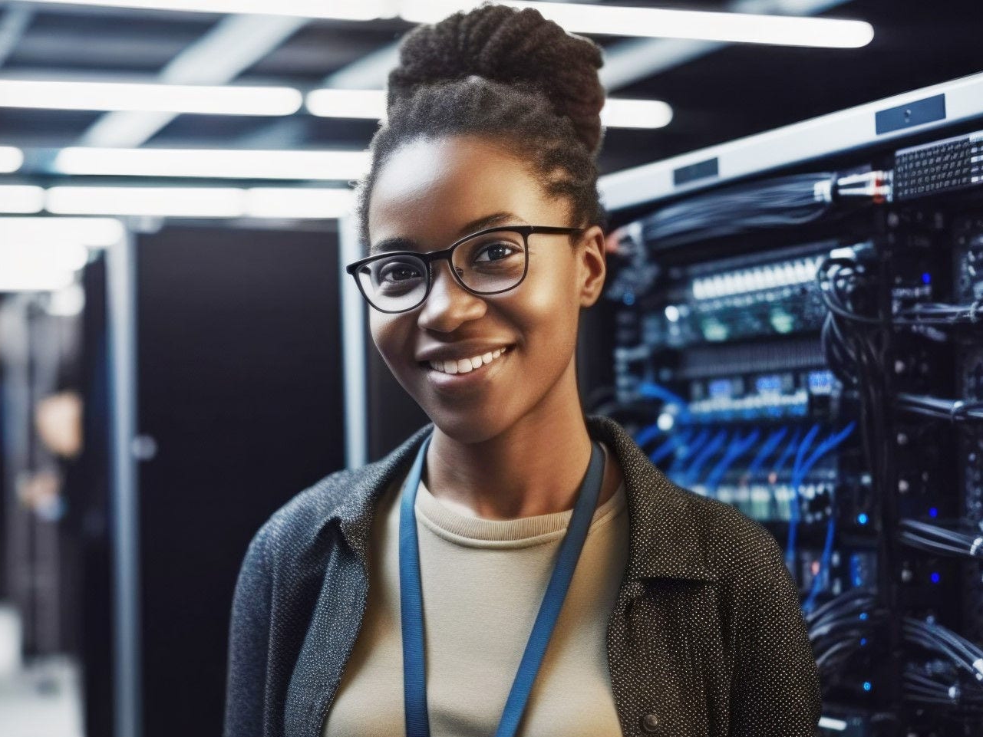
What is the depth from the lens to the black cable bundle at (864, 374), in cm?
166.9
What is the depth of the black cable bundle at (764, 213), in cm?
183.7
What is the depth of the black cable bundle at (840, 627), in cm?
168.8
